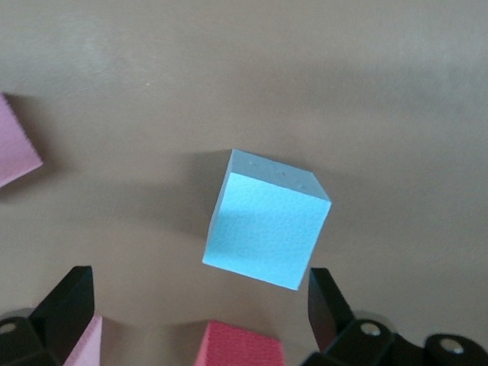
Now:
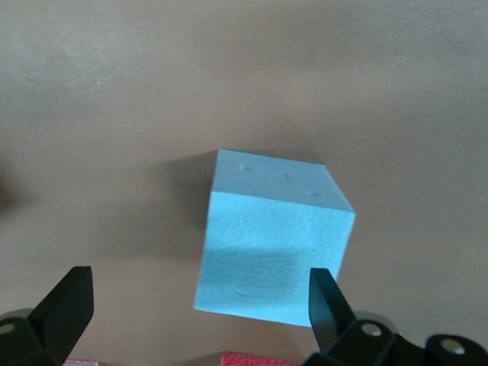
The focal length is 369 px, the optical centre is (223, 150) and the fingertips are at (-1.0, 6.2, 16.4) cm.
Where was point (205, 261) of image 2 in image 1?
[217, 225]
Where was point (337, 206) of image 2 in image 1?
[319, 196]
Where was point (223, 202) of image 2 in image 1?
[237, 181]
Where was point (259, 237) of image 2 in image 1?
[259, 212]
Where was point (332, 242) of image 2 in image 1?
[312, 222]
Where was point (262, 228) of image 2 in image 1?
[262, 205]
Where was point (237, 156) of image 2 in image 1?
[247, 156]
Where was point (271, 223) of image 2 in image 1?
[270, 202]
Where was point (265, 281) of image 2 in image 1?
[260, 246]
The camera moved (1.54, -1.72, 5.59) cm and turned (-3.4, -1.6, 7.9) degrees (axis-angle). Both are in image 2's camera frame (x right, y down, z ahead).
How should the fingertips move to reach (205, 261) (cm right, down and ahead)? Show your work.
Same point in image 1: (217, 225)
Lens distortion: small
Corrected for the turn = (217, 225) rotated by (3.4, 1.6, -7.9) degrees = (236, 202)
Shift in y = 202 − 261 = -59 px
Pixels from centre = 202 − 150 = 52 px
Depth = (focal length × move down − pixels from centre × move ahead) ÷ shift = (369 × (-1.72) − 52 × 5.59) ÷ (-59) = (-634.68 − 290.68) ÷ (-59) = -925.36 ÷ (-59) = 15.7 cm
Right of the camera = (x − centre x) × depth ÷ focal length = (205 − 223) × 15.7 ÷ 369 = -0.8 cm
Down from the camera = (y − centre y) × depth ÷ focal length = (261 − 150) × 15.7 ÷ 369 = 4.7 cm
From the fingertips = (right, down, depth) − fingertips = (-0.8, 4.7, 15.7) − (-1.0, 6.2, 16.4) = (0.2, -1.5, -0.7) cm
Between the fingers? maybe
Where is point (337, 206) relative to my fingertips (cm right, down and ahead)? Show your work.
Same point in image 1: (319, 196)
Lens distortion: small
Corrected for the turn = (319, 196) rotated by (3.4, 1.6, -7.9) degrees = (334, 160)
Shift in y = 160 − 206 = -46 px
Pixels from centre = 160 − 150 = 10 px
Depth = (focal length × move down − pixels from centre × move ahead) ÷ shift = (369 × (-1.72) − 10 × 5.59) ÷ (-46) = (-634.68 − 55.9) ÷ (-46) = -690.58 ÷ (-46) = 15.0 cm
Right of the camera = (x − centre x) × depth ÷ focal length = (337 − 223) × 15.0 ÷ 369 = 4.6 cm
Down from the camera = (y − centre y) × depth ÷ focal length = (206 − 150) × 15.0 ÷ 369 = 2.3 cm
From the fingertips = (right, down, depth) − fingertips = (4.6, 2.3, 15.0) − (-1.0, 6.2, 16.4) = (5.6, -3.9, -1.4) cm
Between the fingers? no
